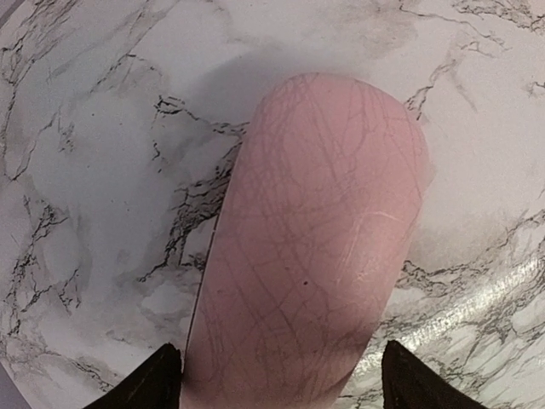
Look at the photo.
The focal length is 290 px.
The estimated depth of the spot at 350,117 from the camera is 77 mm.
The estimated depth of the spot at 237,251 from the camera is 79 mm.
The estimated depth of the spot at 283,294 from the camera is 79 mm.
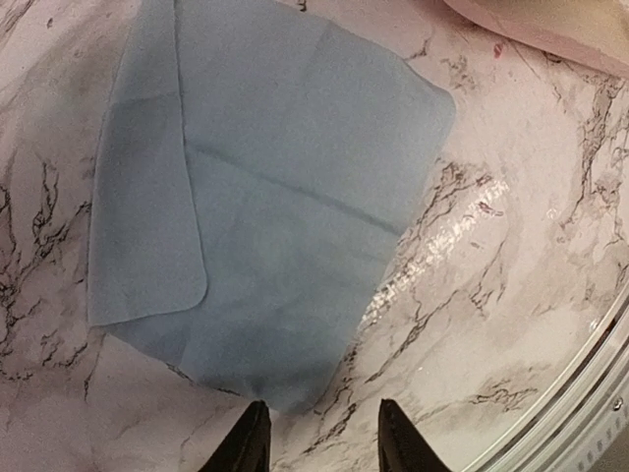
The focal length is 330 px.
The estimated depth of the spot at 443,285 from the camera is 116 mm.
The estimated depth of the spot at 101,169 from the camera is 96 mm.
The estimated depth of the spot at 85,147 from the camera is 94 mm.
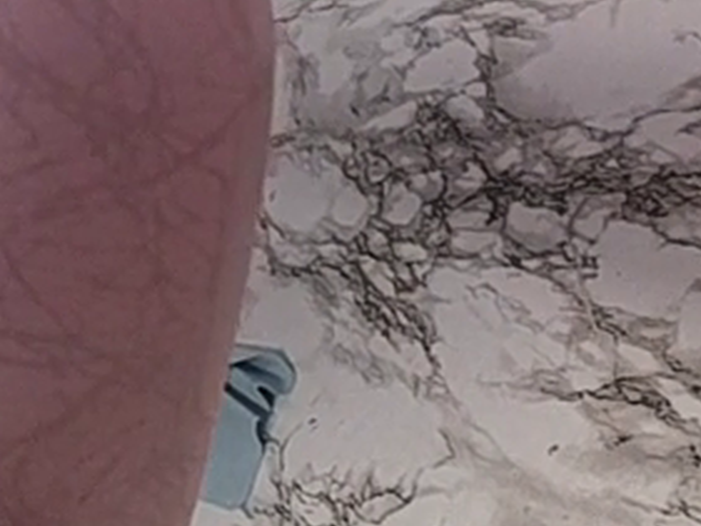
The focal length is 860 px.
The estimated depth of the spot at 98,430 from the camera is 102 mm.
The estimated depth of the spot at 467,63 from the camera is 507 mm.
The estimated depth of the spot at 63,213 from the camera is 87 mm.
